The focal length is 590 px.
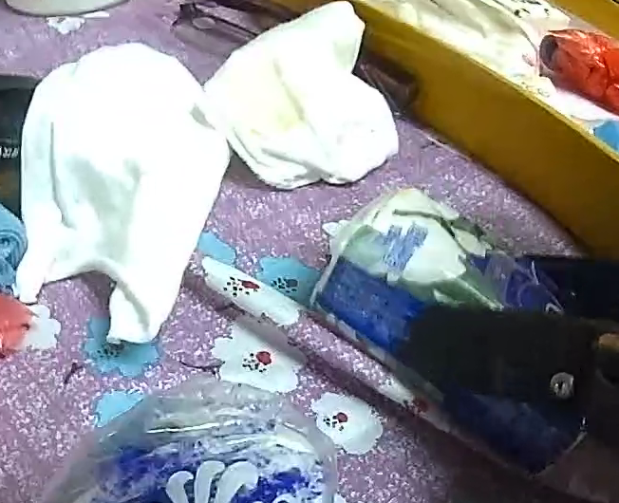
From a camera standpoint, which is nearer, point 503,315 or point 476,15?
point 503,315

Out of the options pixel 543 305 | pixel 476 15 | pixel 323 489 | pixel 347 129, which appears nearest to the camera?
pixel 323 489

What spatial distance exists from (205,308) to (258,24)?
0.18 meters

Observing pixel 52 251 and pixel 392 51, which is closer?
pixel 52 251

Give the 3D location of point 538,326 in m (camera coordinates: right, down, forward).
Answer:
(0.045, 0.012, 0.107)

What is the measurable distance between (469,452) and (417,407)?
0.060ft

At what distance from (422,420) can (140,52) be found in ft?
0.44

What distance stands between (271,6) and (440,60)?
0.285 feet

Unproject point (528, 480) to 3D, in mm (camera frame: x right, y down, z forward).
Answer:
(57, 52, 130)

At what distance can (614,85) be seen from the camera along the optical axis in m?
0.28

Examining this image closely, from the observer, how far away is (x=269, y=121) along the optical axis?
0.613ft

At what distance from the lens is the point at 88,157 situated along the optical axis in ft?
0.48

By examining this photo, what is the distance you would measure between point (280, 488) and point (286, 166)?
4.36 inches

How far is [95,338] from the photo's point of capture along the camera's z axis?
0.14 metres

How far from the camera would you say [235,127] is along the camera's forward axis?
183mm

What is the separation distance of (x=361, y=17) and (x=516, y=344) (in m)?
0.17

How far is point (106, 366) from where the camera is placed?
0.434 ft

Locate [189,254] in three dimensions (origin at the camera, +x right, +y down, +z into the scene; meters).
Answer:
(-0.030, 0.001, 0.144)

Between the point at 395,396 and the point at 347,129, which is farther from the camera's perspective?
the point at 347,129

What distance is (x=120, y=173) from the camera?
0.15 meters

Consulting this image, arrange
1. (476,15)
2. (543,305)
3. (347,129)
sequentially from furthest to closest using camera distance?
(476,15)
(347,129)
(543,305)

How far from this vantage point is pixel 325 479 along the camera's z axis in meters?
0.11

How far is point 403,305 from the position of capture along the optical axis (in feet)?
0.44
